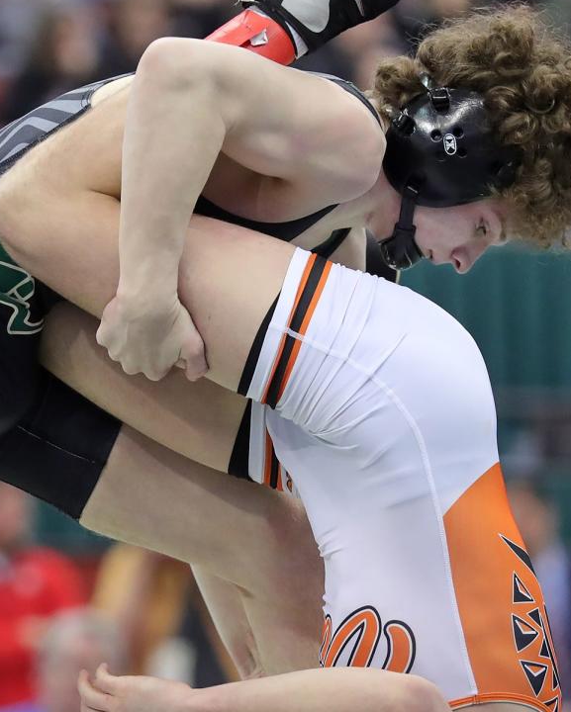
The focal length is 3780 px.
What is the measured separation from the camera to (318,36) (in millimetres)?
5798

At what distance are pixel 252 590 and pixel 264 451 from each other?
0.39 meters

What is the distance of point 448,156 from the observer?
18.9 ft

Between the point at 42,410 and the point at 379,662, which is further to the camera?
the point at 42,410

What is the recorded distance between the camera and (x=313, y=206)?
5.65 m

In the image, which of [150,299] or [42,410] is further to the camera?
[42,410]

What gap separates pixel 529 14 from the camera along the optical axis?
625cm

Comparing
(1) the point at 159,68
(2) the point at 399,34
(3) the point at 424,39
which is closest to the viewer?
(1) the point at 159,68

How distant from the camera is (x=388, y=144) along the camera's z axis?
5.89 metres

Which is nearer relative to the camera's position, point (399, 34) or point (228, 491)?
point (228, 491)

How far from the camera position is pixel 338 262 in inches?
240

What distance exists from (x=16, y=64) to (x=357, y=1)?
35.1 feet

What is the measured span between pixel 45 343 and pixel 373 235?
0.56 metres

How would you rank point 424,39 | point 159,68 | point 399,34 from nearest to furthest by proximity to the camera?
point 159,68
point 424,39
point 399,34

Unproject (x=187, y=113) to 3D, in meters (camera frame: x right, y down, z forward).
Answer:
(-0.13, -0.33, 5.16)

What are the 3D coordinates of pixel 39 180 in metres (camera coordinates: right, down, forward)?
(-0.37, -0.26, 5.66)

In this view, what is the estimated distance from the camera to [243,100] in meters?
5.24

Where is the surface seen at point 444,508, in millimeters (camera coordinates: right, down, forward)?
(227, 218, 5391)

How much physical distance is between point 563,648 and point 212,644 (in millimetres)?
1166

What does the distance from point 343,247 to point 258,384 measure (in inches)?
24.9

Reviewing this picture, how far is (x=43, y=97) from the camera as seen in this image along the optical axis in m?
15.8

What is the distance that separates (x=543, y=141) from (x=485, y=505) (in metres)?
0.67

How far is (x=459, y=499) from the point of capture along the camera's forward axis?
5423mm
